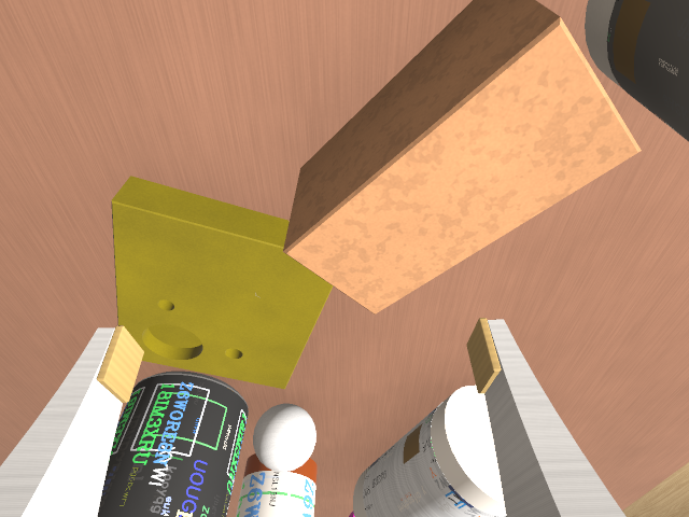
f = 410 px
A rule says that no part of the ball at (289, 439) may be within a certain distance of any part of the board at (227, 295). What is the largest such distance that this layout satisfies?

about 3.3 cm

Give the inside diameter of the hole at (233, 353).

about 0.9 cm

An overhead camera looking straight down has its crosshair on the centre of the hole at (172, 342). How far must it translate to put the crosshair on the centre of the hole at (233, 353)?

about 3.0 cm

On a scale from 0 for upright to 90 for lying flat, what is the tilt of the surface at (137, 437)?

about 0 deg

